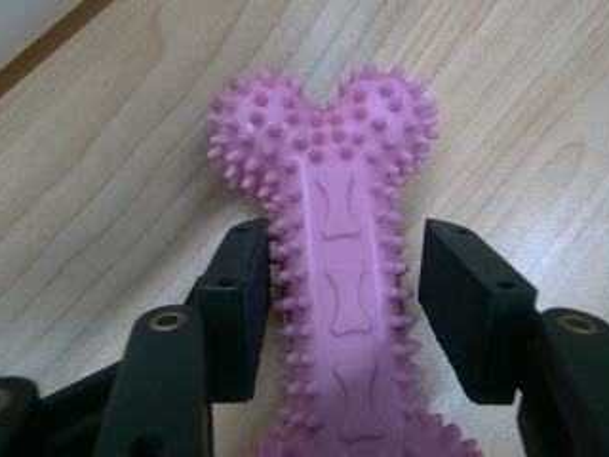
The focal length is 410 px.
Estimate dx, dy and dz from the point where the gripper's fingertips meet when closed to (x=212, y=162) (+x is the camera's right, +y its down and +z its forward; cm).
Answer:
(-3.8, -2.7, 0.9)

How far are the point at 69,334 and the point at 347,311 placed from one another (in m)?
0.081

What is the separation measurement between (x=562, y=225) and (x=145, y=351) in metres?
0.118

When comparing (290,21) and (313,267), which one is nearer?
(313,267)

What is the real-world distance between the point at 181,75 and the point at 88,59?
3.0cm

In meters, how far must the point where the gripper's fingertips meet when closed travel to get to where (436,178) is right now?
0.038

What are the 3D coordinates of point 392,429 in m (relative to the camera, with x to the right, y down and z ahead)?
(0.015, 0.034, 0.069)

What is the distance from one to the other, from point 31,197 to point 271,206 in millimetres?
80

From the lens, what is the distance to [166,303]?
11.3 centimetres

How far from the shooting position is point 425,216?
0.396 feet

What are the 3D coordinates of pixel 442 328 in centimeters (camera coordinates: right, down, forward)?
(2.9, 2.1, 8.6)

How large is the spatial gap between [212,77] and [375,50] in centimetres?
5.3

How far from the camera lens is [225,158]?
8.7cm

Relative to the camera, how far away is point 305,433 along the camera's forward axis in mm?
70

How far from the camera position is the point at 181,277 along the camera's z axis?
4.53 inches

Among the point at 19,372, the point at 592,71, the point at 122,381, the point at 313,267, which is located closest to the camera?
the point at 122,381

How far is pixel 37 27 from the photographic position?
0.381 feet

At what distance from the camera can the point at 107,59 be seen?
129 millimetres

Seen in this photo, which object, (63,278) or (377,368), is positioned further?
(63,278)

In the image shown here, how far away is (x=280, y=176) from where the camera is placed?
0.276ft

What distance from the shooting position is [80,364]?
0.110 metres

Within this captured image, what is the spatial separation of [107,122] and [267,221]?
0.068m

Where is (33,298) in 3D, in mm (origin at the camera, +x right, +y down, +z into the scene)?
(-74, 19, 113)

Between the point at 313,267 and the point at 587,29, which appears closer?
the point at 313,267

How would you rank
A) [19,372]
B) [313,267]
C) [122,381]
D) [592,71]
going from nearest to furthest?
1. [122,381]
2. [313,267]
3. [19,372]
4. [592,71]

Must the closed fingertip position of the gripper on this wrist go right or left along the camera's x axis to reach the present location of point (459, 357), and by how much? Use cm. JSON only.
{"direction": "right", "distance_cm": 2.0}

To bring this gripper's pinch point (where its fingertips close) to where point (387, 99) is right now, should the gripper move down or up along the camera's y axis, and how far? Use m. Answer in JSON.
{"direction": "up", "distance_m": 0.034}
